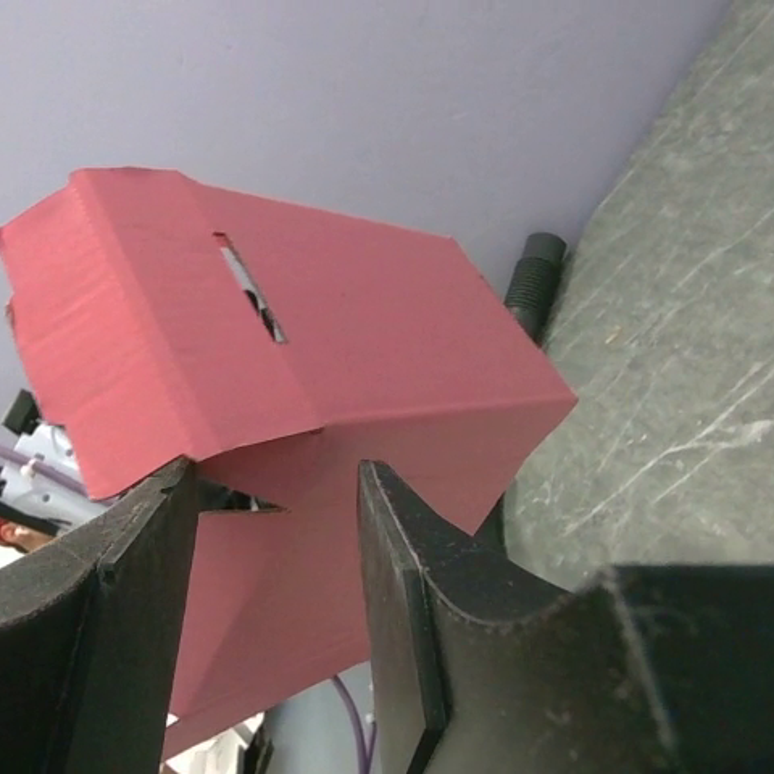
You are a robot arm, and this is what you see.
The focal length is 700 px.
Are you pointing at the paper box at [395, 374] closely enough that the miss is under 0.014 m? (yes/no)
=> no
How far forward of the tool tip is the paper box, along the tool axis? Give it in m. Just the number.
=> 0.036
